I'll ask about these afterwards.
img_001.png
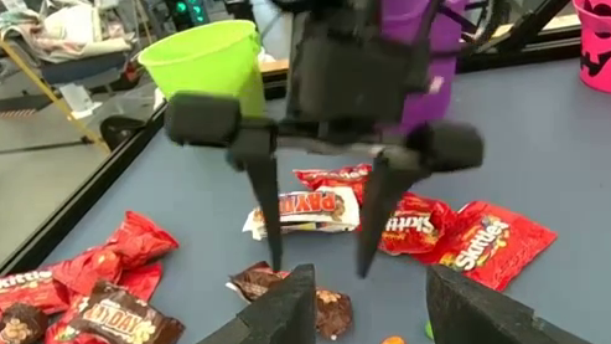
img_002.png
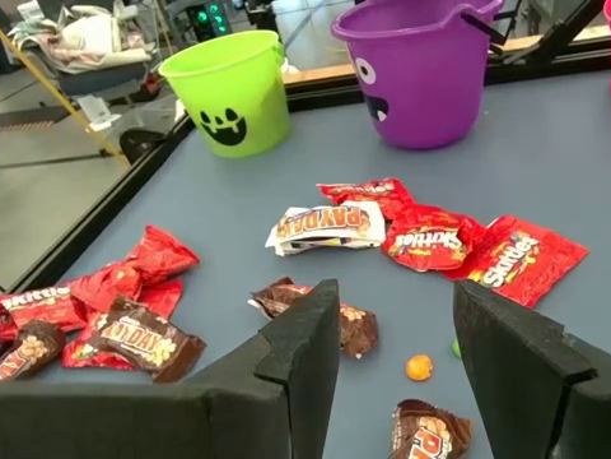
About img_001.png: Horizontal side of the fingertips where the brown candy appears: left
